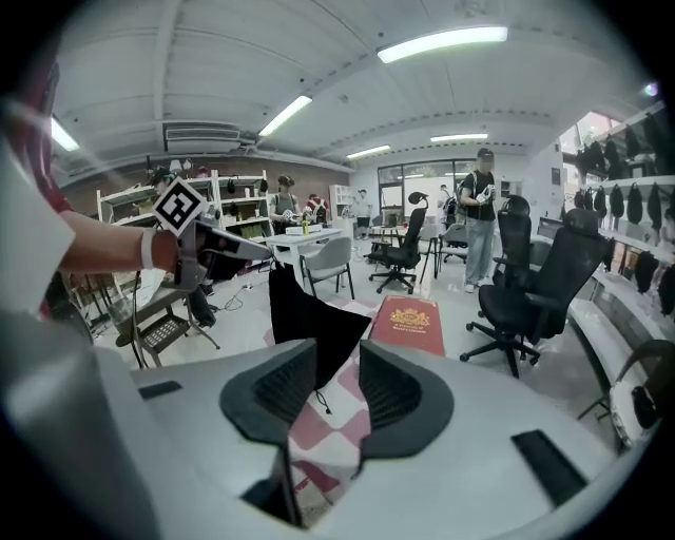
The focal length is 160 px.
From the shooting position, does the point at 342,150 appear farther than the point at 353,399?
Yes

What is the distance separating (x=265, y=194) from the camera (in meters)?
2.930

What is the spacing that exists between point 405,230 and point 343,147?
288.3cm

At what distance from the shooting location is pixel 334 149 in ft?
11.829

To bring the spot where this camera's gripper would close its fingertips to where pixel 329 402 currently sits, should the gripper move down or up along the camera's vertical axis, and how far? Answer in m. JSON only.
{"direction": "down", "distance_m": 0.219}

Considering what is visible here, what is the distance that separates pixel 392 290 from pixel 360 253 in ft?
5.811

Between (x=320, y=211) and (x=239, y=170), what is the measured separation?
2055mm

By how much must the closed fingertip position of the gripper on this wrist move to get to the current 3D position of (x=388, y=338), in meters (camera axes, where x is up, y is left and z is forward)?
(-0.124, -0.127, 0.238)

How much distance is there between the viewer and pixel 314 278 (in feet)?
4.762

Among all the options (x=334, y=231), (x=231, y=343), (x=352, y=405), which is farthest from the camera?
(x=334, y=231)

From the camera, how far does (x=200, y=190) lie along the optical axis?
2381 mm

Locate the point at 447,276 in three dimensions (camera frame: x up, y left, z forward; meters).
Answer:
(-0.206, -1.651, 2.108)

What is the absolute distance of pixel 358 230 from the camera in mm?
5224

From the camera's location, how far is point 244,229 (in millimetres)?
2854

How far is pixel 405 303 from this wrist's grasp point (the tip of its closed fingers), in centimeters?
43.3

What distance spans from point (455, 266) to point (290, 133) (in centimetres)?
423.5

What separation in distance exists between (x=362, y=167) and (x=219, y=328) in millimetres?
5715

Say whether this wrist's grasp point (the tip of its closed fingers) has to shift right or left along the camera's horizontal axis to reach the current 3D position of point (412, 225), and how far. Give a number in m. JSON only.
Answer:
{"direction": "right", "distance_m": 0.786}

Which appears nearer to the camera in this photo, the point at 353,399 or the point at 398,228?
the point at 353,399

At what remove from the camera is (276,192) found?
3.643 metres

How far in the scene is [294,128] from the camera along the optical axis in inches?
102.68

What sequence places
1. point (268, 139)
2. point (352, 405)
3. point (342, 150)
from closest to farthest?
point (352, 405) < point (268, 139) < point (342, 150)

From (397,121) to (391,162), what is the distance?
1948mm

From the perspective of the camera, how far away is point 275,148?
11.115 feet

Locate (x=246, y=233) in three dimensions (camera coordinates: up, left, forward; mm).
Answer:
(594, 1835, 2903)

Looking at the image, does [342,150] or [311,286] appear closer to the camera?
[311,286]

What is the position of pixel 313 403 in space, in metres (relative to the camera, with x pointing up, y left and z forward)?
(-0.273, 0.047, 0.248)
